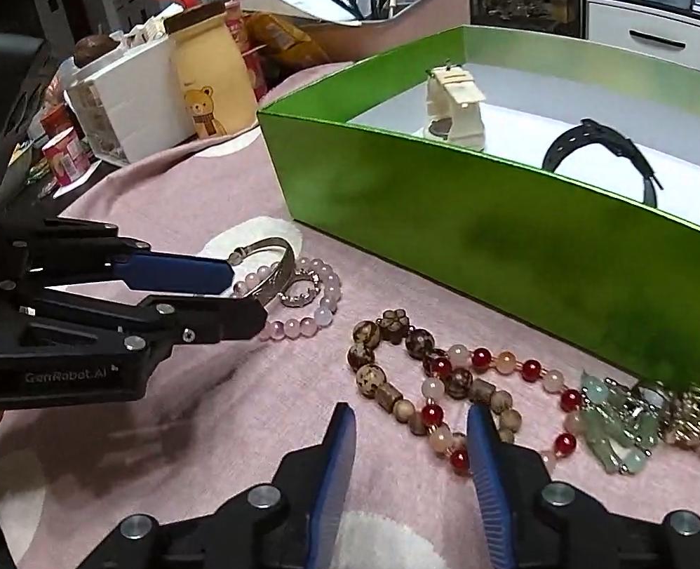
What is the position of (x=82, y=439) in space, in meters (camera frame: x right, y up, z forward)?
(-0.138, -0.074, 0.177)

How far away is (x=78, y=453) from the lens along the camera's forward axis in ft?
0.562

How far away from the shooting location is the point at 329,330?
193 millimetres

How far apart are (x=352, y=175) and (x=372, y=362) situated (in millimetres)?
83

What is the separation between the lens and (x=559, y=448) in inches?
4.95

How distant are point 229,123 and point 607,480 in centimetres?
41.3

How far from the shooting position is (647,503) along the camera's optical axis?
0.104 meters

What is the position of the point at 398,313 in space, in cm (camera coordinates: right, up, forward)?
(2.1, -1.2, 18.2)

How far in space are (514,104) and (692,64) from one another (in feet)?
5.194

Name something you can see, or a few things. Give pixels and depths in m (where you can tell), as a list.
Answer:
- gold ornament (695, 414): 0.107 m
- green stone charm (618, 431): 0.120 m
- brown bead bracelet (411, 368)

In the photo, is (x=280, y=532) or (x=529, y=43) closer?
(x=280, y=532)

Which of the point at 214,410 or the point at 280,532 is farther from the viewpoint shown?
the point at 214,410

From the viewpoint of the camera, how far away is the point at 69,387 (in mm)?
101

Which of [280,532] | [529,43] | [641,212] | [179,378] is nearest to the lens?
[280,532]

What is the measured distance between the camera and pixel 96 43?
35.0cm

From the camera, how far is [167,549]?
68 mm

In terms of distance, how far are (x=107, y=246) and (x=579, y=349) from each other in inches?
8.16

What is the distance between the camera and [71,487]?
0.518ft
